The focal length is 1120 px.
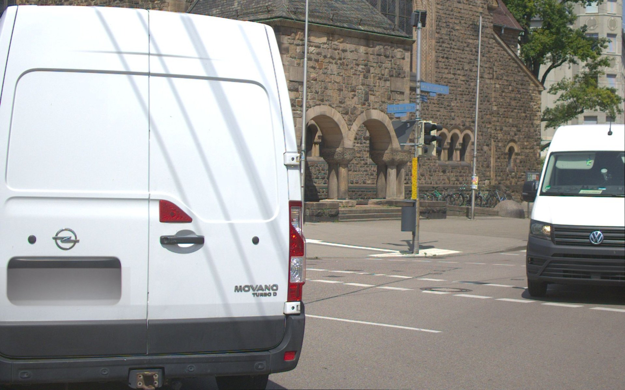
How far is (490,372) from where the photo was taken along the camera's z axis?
918 cm

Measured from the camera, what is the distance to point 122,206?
6.18 metres

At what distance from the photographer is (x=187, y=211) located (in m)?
6.32

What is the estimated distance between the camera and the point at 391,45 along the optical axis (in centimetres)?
4107

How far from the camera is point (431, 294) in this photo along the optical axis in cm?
1566

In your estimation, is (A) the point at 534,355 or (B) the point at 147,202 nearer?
(B) the point at 147,202

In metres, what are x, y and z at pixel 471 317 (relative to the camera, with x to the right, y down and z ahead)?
(1.88, 1.46, 12.99)

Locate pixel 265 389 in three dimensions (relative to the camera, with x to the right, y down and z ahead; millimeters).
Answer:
(-270, 1184, 6700)

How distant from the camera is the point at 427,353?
10013 millimetres

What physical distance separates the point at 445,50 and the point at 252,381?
4996 cm

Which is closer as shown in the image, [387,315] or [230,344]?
[230,344]

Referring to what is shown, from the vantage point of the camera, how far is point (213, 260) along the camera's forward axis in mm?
6372

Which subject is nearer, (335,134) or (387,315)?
(387,315)

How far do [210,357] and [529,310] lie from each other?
831cm

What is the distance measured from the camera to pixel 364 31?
39846 millimetres

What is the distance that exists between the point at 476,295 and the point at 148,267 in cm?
992

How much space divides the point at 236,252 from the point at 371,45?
34448 millimetres

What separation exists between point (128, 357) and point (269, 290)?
92cm

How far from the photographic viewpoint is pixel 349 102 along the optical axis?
3945 centimetres

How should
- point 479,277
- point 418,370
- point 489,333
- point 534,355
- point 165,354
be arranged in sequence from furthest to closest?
point 479,277 → point 489,333 → point 534,355 → point 418,370 → point 165,354

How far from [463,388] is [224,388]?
2.52 m

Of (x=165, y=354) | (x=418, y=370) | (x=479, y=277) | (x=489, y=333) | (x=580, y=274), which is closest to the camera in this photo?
(x=165, y=354)

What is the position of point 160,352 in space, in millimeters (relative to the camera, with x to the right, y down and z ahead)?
(-832, 893, 6199)
